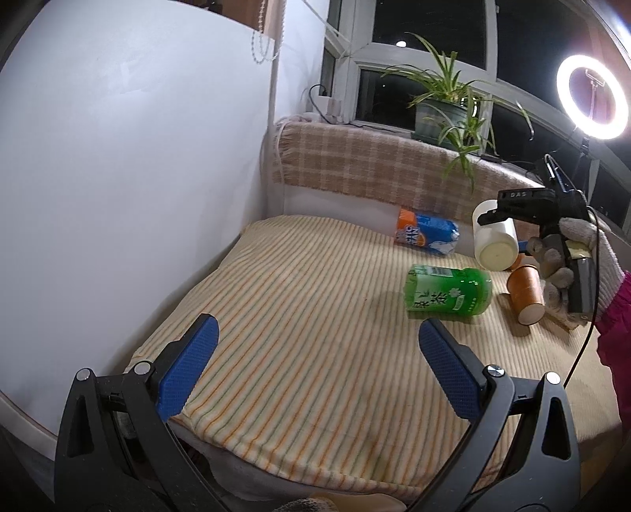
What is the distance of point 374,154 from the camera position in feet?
1.41

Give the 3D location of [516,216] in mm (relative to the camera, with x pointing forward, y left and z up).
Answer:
(227, -253, 42)

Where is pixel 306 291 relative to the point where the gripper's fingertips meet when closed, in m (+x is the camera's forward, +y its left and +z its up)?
(0.182, 0.011, -0.020)

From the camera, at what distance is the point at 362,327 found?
268mm

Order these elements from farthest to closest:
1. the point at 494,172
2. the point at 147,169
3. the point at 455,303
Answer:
the point at 494,172
the point at 455,303
the point at 147,169

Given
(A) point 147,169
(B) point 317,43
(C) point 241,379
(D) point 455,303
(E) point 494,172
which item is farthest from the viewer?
(B) point 317,43

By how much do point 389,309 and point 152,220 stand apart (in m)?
0.33

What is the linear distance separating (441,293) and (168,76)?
43.0 cm

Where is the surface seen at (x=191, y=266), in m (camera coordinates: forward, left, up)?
(0.350, 0.198, -0.026)

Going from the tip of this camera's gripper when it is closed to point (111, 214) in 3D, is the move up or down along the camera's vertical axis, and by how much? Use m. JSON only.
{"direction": "up", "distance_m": 0.072}

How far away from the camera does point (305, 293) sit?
1.014 ft

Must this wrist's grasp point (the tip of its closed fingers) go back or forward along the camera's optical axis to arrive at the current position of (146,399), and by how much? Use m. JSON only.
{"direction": "back", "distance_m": 0.082}

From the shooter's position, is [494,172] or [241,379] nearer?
[241,379]

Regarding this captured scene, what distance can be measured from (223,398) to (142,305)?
17.9 cm

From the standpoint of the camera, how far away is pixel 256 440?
14.5 centimetres

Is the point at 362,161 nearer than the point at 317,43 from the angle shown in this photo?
Yes

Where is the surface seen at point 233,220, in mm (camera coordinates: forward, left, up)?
(445, 157, 56)

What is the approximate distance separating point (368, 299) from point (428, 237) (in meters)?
0.19

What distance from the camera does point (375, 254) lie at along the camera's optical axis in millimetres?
410

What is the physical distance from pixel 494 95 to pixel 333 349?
1.31 m

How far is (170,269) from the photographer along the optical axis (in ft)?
1.00

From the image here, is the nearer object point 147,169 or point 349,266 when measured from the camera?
point 147,169

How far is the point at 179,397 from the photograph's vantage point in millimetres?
65

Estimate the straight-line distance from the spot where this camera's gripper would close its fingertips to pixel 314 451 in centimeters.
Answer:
12.7

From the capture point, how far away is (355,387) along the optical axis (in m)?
0.20

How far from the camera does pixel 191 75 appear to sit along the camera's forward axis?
228mm

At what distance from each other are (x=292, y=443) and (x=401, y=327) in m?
0.19
